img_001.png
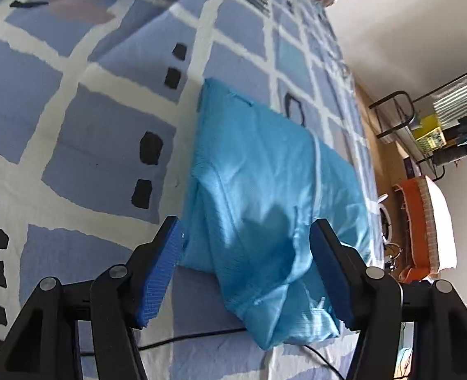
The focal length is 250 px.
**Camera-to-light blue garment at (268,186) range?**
roughly 0.285 m

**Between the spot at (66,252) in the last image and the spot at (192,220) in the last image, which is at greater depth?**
the spot at (192,220) in the last image

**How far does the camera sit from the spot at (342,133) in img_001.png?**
roughly 0.559 m

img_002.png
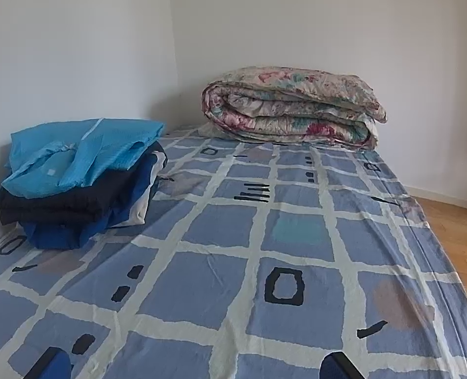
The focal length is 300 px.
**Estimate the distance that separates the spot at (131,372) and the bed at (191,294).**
roughly 0.136 m

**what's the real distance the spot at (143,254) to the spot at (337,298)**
roughly 0.301 m

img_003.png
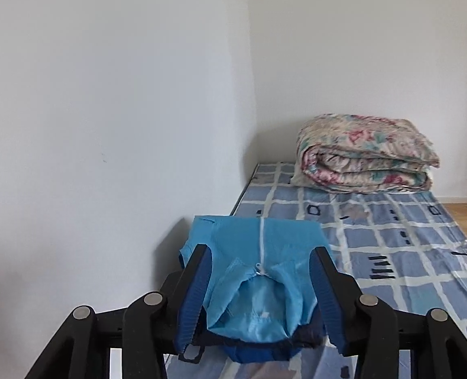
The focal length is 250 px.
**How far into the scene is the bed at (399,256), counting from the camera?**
roughly 0.672 m

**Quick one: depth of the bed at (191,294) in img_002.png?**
roughly 0.375 m

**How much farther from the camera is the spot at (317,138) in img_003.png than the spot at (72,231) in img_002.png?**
0.551 m

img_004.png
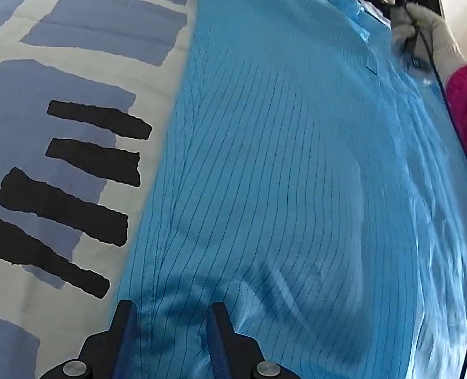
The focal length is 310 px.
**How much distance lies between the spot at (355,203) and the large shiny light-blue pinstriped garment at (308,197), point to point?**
roughly 0.042 m

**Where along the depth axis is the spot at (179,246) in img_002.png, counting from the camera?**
roughly 0.481 m

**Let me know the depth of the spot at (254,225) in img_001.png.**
roughly 0.259 m

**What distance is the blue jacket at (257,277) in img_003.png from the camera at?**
roughly 0.490 m

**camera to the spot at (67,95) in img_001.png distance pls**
roughly 0.204 m

